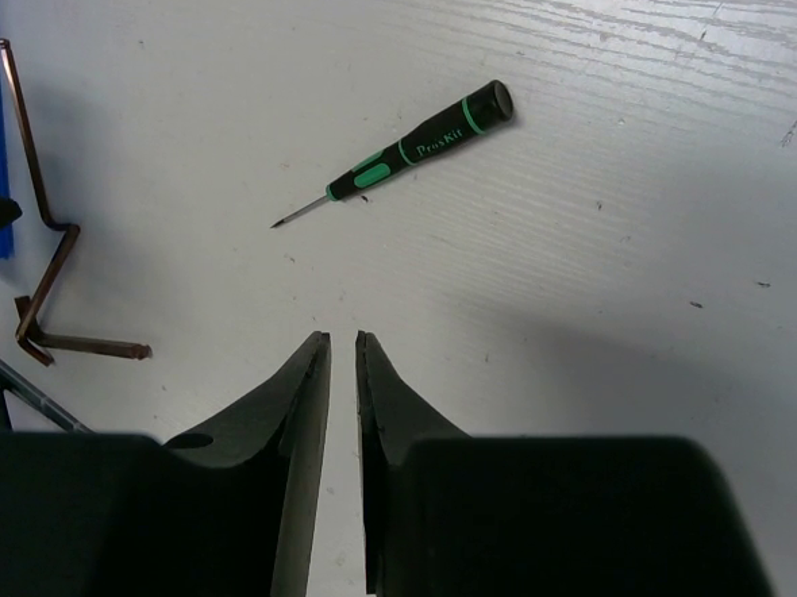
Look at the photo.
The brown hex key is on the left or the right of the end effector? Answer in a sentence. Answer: Horizontally, the brown hex key is offset from the gripper to the left.
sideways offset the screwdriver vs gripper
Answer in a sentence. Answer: The horizontal offset in the image from the tool tip to the screwdriver is 5.3 cm to the right.
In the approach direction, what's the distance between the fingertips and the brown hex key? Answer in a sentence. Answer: The fingertips would draw even with the brown hex key after a forward move of 18.2 cm.
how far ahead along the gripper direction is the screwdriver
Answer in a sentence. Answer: The forward offset of the screwdriver from the gripper's fingertips along the approach axis is 10.2 cm.
